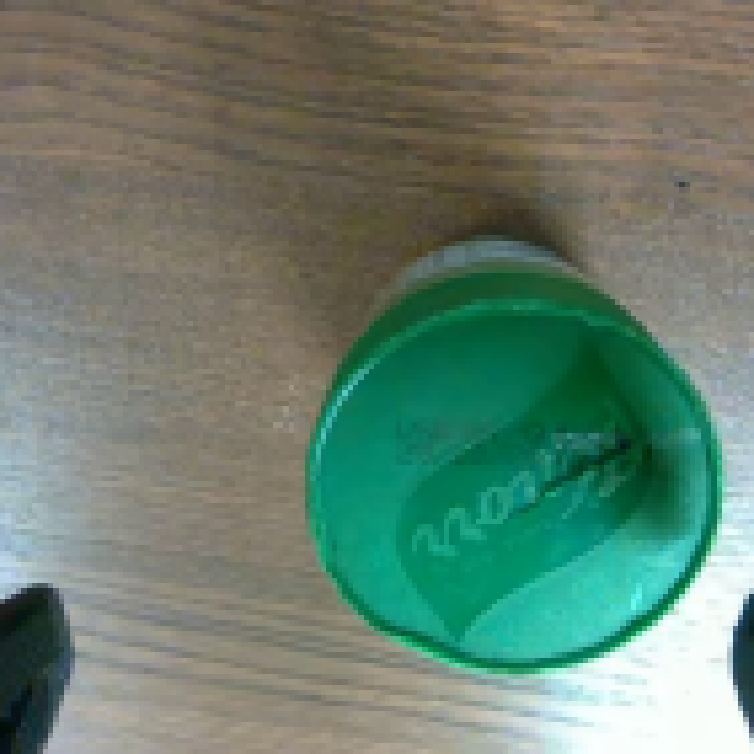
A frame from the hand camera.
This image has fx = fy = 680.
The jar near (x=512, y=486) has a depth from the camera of 11.1cm.
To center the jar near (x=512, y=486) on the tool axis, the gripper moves 1.9cm to the right and 0.8cm up.
